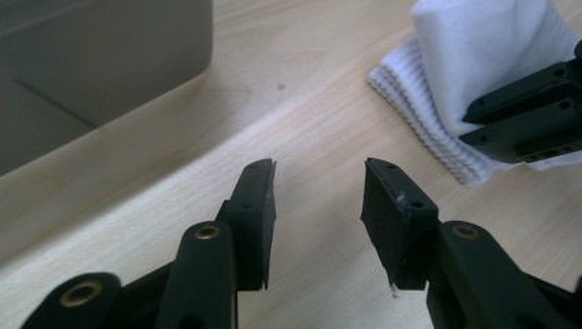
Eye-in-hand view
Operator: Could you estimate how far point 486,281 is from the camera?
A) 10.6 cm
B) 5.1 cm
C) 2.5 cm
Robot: B
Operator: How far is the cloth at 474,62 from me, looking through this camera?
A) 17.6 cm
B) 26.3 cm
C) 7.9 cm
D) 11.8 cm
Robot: D
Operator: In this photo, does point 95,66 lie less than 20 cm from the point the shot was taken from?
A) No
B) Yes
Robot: B
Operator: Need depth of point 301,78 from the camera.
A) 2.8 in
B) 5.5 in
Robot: B
